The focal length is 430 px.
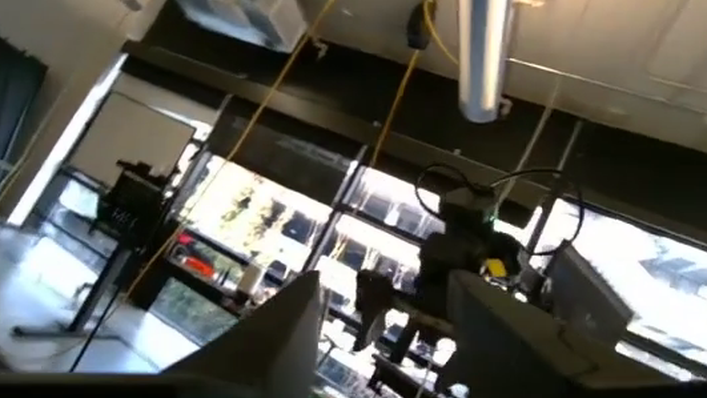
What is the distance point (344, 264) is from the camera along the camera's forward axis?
342.3 cm

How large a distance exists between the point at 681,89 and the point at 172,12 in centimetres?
421.5

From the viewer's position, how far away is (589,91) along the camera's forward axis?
2.781 meters

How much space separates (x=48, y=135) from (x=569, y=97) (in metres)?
4.422

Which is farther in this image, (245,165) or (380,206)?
(245,165)

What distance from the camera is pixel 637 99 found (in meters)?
2.665

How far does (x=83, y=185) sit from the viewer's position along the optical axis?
12.945 ft

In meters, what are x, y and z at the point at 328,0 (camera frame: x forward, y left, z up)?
(3.191, 0.188, 1.454)

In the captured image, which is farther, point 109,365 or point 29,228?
point 29,228

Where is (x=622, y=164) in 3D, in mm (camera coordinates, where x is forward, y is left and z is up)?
(2957, -1826, 234)

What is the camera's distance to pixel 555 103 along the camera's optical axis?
303.1 cm

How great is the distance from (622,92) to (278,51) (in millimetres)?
2629

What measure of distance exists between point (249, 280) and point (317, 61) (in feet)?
6.631

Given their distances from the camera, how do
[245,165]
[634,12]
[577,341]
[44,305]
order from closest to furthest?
[577,341]
[634,12]
[44,305]
[245,165]

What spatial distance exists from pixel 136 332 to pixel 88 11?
2955 millimetres

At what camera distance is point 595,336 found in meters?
1.276

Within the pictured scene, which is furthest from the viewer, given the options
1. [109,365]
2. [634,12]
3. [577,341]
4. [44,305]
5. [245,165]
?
[245,165]

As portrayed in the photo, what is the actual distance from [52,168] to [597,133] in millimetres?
4623

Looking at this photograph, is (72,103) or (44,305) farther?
(72,103)

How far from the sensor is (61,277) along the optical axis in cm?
371.0

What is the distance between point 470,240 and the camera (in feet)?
1.565

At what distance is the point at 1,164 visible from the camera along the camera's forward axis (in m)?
3.723

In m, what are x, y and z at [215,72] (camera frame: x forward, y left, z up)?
(3.970, 1.279, 1.165)
